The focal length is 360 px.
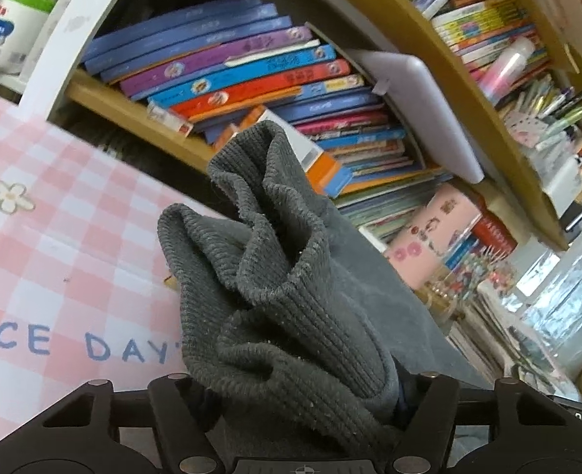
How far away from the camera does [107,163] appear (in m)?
0.30

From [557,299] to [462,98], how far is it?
142.6cm

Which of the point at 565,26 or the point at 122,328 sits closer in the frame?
the point at 122,328

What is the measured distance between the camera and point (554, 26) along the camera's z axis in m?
0.40

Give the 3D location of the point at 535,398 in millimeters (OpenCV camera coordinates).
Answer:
(65, 42, 74)

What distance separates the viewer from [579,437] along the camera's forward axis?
51mm

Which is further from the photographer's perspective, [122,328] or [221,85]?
[221,85]

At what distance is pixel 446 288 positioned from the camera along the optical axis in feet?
2.16

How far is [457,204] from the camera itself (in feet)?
1.61

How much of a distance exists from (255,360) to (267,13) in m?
0.41

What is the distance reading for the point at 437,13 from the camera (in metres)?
0.42

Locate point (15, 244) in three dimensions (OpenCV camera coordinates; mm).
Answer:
(-152, 0, 158)

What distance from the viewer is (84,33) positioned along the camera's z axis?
25.8cm

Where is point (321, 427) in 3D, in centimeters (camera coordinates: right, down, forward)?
(0.8, 5.2, 8.9)

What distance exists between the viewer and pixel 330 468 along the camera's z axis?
0.189 feet

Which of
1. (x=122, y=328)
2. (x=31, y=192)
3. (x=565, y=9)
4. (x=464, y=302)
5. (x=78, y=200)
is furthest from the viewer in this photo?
(x=464, y=302)

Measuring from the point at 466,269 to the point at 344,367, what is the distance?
2.144 feet

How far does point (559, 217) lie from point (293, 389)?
28.29 inches

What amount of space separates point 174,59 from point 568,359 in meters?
2.71

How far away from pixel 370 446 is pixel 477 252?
663 millimetres

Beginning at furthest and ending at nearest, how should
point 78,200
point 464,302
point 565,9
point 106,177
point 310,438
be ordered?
point 464,302
point 565,9
point 106,177
point 78,200
point 310,438

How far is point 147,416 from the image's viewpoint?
8.1 centimetres
